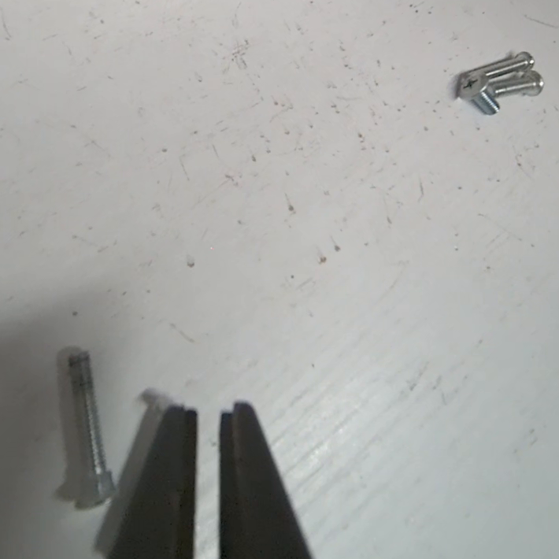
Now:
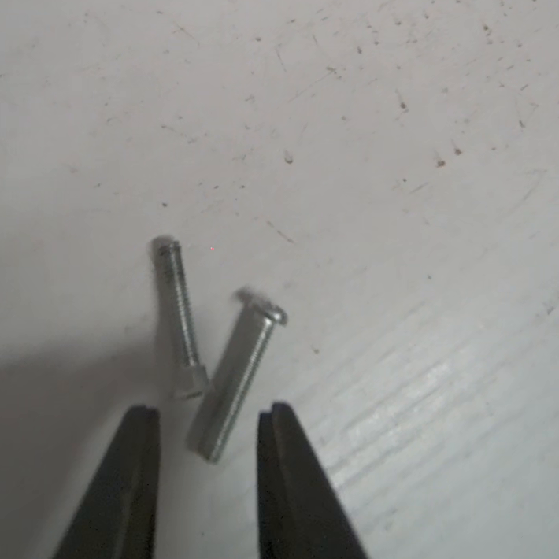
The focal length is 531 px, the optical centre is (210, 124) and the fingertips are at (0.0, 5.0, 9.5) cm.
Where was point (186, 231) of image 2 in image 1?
[95, 337]
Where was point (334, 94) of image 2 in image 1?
[231, 199]
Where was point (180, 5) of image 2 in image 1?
[93, 119]
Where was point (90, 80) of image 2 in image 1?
[5, 194]
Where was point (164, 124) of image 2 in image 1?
[75, 235]
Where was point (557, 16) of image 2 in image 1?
[417, 124]
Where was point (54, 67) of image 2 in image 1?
out of view
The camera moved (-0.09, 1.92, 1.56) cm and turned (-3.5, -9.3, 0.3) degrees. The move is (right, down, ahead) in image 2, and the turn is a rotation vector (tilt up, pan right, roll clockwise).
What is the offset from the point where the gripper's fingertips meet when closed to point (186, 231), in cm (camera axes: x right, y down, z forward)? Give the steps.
In image 1: (95, 337)
Lens distortion: small, but non-square pixels can throw off triangulation
Depth by eye ≈ 12.9 cm
Right of the camera ≈ -0.6 cm
Down from the camera ≈ 2.4 cm
Offset = (right, down, depth) − fingertips = (-0.6, 2.4, 12.9) − (0.0, 5.0, 9.5) = (-0.6, -2.6, 3.4) cm
Between the fingers? no
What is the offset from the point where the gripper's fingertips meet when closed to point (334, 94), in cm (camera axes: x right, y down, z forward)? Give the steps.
In image 1: (231, 199)
Lens distortion: small, but non-square pixels can throw off triangulation
Depth by eye ≈ 14.5 cm
Right of the camera = (x − centre x) × depth ÷ focal length = (334 − 210) × 14.5 ÷ 531 = 3.4 cm
Down from the camera = (y − centre y) × depth ÷ focal length = (94 − 124) × 14.5 ÷ 531 = -0.8 cm
Offset = (right, down, depth) − fingertips = (3.4, -0.8, 14.5) − (0.0, 5.0, 9.5) = (3.4, -5.8, 5.0) cm
Between the fingers? no
